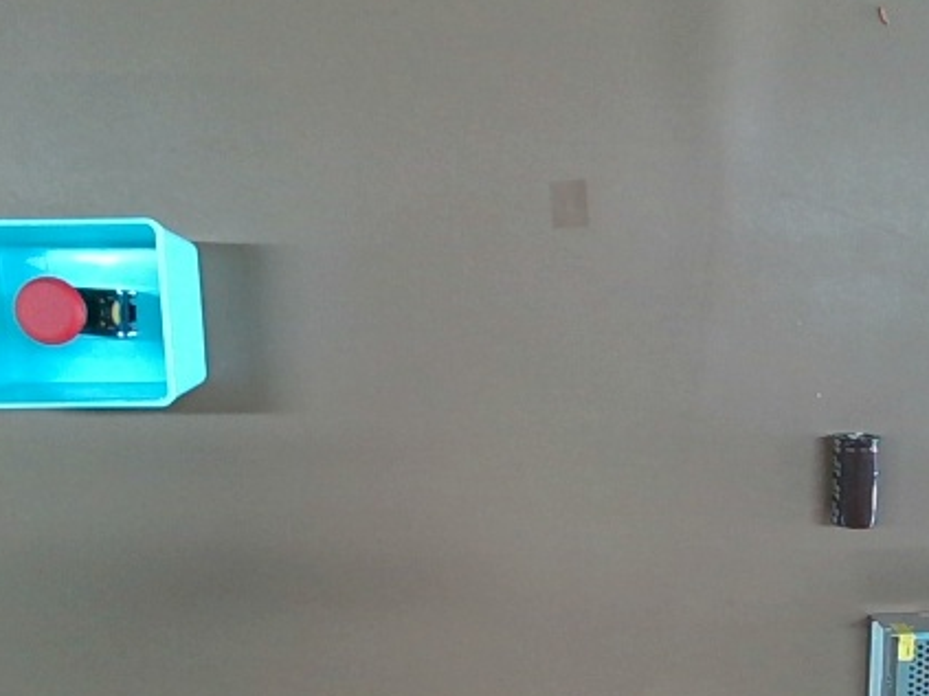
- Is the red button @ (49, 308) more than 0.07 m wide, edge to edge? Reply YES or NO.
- NO
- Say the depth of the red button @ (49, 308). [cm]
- Approx. 48.2 cm
